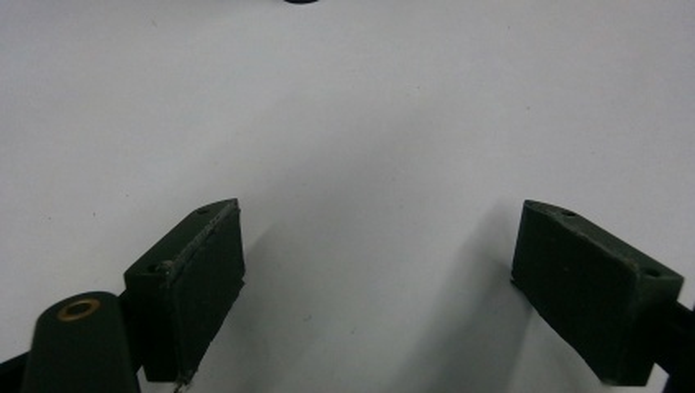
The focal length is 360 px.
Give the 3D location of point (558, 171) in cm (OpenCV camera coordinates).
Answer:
(7.3, -0.9, 12.3)

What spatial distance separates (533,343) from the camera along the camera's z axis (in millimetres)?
98

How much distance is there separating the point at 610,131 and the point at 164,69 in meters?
0.175

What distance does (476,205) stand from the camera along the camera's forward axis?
118mm

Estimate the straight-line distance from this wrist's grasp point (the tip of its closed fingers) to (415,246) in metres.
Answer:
0.014

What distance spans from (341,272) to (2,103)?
147 millimetres

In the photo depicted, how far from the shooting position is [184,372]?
0.204ft

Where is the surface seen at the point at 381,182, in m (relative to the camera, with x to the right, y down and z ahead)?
(0.011, -0.005, 0.122)

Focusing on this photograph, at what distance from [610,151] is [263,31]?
0.479 ft

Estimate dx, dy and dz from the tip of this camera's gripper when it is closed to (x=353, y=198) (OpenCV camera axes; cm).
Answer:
(-0.8, -0.7, 0.5)

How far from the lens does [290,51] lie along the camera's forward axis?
5.90 inches

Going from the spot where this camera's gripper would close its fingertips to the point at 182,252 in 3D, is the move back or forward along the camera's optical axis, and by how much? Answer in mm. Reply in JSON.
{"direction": "back", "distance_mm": 51}

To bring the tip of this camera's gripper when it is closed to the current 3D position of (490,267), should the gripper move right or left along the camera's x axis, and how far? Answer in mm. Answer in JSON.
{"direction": "right", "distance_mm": 34}

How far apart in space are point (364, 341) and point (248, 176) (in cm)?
6.6

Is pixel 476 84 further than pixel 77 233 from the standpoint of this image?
Yes

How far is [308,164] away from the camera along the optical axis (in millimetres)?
125

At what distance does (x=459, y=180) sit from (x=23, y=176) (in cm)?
15.1

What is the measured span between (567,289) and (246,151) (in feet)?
0.342

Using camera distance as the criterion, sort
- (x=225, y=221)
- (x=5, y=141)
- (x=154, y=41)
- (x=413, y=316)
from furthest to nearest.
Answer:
(x=154, y=41), (x=5, y=141), (x=413, y=316), (x=225, y=221)

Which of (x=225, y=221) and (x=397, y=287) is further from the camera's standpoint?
(x=397, y=287)

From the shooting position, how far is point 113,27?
15.7 cm

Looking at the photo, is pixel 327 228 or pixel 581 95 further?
pixel 581 95

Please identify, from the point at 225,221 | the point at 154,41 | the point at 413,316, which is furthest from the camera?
the point at 154,41

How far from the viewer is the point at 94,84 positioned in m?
0.142

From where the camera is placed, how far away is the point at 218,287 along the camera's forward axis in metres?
0.075

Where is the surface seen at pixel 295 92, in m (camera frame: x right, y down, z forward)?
(-0.020, -0.041, 0.140)

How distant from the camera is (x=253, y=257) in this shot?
110 millimetres
